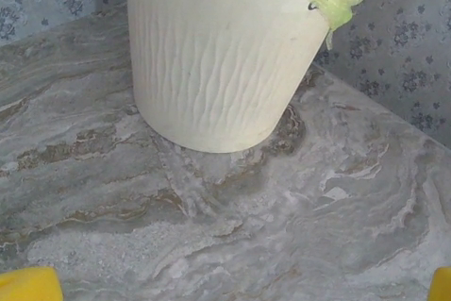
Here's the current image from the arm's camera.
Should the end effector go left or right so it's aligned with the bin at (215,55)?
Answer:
left
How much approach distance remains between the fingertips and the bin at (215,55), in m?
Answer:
0.295 m
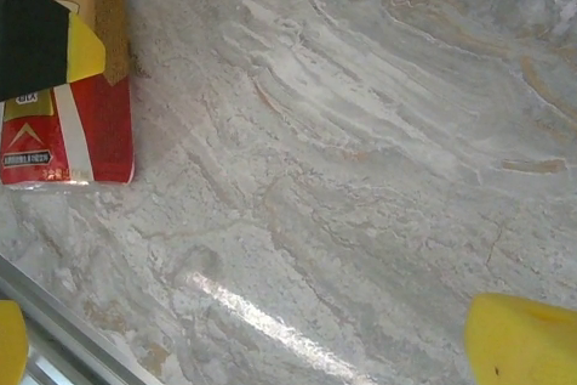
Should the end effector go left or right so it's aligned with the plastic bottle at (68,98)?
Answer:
left
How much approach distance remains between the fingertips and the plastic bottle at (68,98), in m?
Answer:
0.175 m
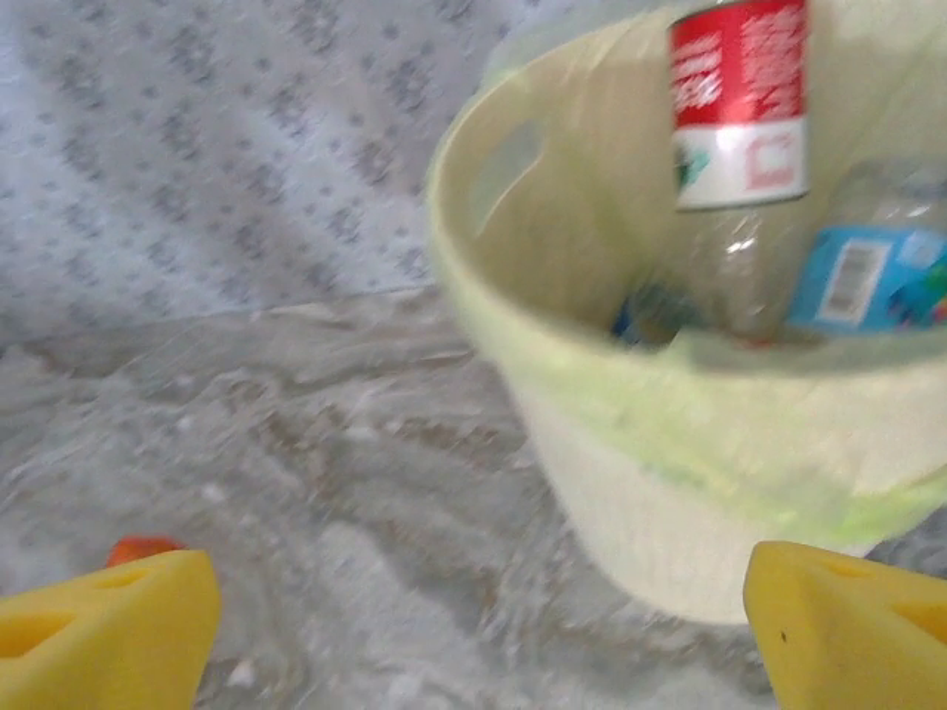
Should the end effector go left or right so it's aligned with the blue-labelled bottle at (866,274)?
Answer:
right
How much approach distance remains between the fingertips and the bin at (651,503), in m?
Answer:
0.125 m
